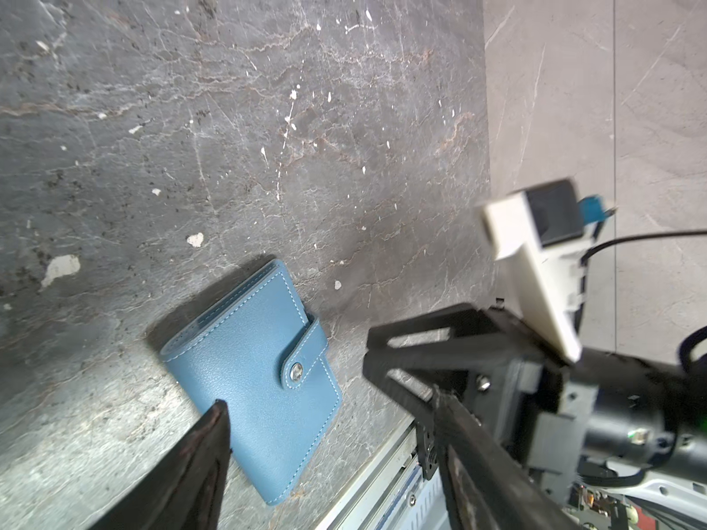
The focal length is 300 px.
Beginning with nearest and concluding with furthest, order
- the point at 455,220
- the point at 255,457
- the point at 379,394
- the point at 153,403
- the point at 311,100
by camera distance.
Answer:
the point at 153,403 < the point at 255,457 < the point at 311,100 < the point at 379,394 < the point at 455,220

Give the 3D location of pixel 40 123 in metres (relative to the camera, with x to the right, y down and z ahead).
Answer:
(-0.115, -0.048, 0.100)

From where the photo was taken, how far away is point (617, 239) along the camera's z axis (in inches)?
20.87

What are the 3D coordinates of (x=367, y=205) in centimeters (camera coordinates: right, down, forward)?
(1.1, -5.0, 26.3)

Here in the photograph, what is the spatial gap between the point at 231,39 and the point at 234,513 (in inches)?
9.74

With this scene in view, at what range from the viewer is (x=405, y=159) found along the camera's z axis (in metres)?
0.315

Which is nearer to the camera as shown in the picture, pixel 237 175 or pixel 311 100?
pixel 237 175

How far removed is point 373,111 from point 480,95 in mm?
355

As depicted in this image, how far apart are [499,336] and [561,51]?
0.600m

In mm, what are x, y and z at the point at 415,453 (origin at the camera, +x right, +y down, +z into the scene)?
(67, 195, 344)

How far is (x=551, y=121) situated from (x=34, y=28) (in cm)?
68.2

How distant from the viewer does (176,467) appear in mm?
65

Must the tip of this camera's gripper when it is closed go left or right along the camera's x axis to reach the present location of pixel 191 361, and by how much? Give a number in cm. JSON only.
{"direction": "left", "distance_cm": 6.5}

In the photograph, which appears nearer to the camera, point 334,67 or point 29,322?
point 29,322

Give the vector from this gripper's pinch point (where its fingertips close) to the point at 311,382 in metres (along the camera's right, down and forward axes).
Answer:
(-0.020, 0.022, 0.092)

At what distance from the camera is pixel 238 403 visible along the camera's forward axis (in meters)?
0.146

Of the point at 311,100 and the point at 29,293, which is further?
the point at 311,100

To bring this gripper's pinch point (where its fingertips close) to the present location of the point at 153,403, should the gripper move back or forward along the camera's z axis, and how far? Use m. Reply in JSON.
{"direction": "forward", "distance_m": 0.035}

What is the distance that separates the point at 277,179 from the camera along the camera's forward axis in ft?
0.605

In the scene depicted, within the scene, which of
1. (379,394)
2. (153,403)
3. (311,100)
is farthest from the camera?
(379,394)

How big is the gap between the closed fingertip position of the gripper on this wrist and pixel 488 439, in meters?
0.044

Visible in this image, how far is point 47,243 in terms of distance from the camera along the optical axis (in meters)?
0.102

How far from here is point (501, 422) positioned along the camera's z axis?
0.156 metres

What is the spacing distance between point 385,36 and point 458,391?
0.295 metres

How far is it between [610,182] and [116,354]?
2.270 ft

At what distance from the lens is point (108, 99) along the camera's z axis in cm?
11.5

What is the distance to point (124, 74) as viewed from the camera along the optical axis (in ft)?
0.390
